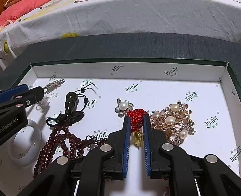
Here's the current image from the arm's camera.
Question: Please tell me the depth of the yellow pendant seen at <138, 138> as seen from the camera.
(a) 8.3 cm
(b) 13.3 cm
Answer: (b)

Question: Can you see whether the red knotted charm seen at <136, 118> or pixel <74, 66> is farther from the camera?
(a) the red knotted charm seen at <136, 118>
(b) pixel <74, 66>
Answer: (b)

Question: Does pixel <117, 161> fall at a range of less than 4 cm from the camera?
(a) No
(b) Yes
Answer: (a)

Question: What distance is pixel <153, 64> from the camera at?
(a) 67.4 cm
(b) 132.7 cm
(c) 17.4 cm
(d) 34.2 cm
Answer: (c)

Question: Not the pixel distance, the real one: how far is pixel <68, 108> from the yellow pendant seen at <138, 138>?
(a) 92.1 cm
(b) 9.4 cm
(c) 20.2 cm
(d) 43.1 cm
Answer: (b)

Question: Along the optical axis, what's the offset from pixel <22, 93> to pixel <204, 92>?
(a) 2.7 cm
(b) 1.6 cm
Answer: (a)

Question: Measure the red knotted charm seen at <136, 118> to pixel <204, 92>, straight line.
(a) 15.3 cm
(b) 10.1 cm
(c) 6.7 cm
(d) 23.2 cm
Answer: (b)

